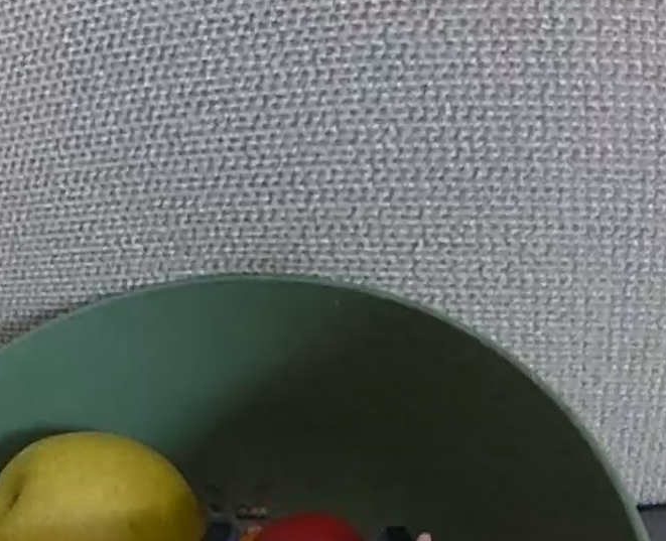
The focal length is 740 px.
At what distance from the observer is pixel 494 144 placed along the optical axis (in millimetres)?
157

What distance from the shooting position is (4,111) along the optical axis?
0.572 feet

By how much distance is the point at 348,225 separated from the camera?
173 millimetres

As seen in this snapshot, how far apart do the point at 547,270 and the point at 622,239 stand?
19 mm

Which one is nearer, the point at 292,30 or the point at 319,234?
the point at 292,30

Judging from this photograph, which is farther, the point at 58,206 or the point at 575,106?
the point at 58,206

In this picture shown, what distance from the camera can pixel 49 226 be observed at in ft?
0.618

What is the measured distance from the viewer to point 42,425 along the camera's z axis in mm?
191

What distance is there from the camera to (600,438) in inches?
7.62

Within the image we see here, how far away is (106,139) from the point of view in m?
0.173

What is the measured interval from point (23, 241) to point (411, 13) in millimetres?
117

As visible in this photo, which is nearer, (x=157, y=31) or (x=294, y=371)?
(x=157, y=31)

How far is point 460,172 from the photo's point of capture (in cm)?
16.2

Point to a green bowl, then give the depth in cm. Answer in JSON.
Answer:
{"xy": [320, 373], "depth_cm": 18.5}

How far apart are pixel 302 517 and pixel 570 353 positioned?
82 millimetres

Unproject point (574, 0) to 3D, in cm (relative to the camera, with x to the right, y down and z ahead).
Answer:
(4.8, -5.5, 14.0)

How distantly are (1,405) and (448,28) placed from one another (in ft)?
0.474

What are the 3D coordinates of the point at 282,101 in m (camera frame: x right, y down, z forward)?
(-0.011, -0.037, 0.161)

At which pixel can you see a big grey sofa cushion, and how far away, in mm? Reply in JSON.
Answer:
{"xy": [320, 40], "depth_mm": 154}
